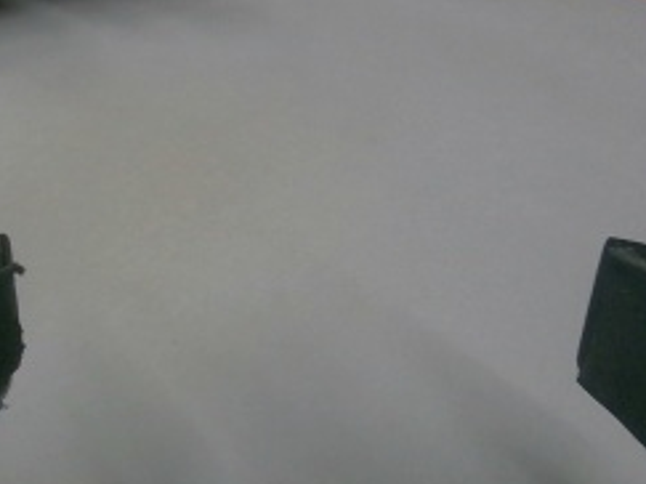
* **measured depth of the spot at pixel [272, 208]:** 220 mm
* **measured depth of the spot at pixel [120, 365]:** 165 mm
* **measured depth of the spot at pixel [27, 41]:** 308 mm
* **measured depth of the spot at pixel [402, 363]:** 175 mm
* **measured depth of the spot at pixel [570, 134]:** 269 mm
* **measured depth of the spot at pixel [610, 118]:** 280 mm
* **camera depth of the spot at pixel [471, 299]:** 195 mm
